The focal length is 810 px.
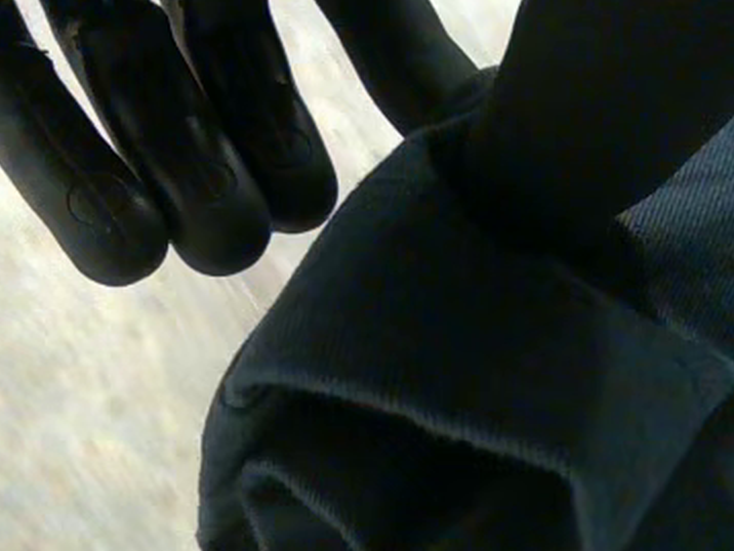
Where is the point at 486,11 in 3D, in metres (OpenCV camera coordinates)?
(0.120, -0.268, 0.827)

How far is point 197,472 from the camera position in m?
0.650

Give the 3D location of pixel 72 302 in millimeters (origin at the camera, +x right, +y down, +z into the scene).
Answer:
(-245, 22, 653)

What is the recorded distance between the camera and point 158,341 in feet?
2.186

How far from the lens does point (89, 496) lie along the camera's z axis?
621 millimetres

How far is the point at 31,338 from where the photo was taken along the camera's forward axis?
2.089 feet

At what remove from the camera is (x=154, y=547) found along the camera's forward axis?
2.054ft

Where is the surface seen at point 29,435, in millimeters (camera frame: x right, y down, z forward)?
(-268, 127, 619)

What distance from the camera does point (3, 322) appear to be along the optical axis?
2.078 feet

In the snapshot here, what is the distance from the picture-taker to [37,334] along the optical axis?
0.639 metres

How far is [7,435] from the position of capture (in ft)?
2.014

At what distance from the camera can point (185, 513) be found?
2.099ft
